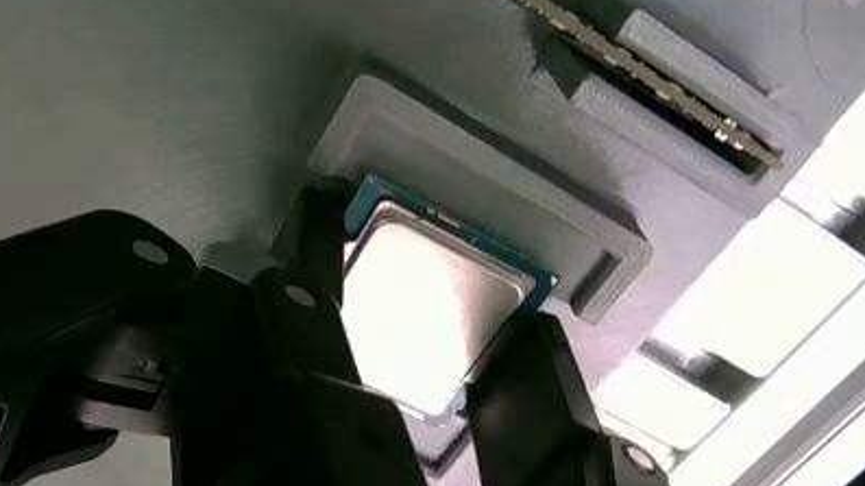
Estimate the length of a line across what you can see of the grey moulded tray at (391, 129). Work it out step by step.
Real size: about 5.8 cm
Opposite edges: (335, 113), (636, 276)
Apparent size = sqrt((636 - 335)^2 + (276 - 113)^2) = 342 px
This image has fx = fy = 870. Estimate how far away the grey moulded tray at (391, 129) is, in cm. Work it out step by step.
Distance = focal length * real size / apparent size = 870 * 5.8 / 342 = 14.8 cm
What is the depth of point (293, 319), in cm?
11.0
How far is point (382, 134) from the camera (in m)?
0.137
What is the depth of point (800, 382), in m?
0.181
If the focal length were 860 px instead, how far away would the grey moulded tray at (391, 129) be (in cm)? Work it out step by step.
Distance = focal length * real size / apparent size = 860 * 5.8 / 342 = 14.6 cm
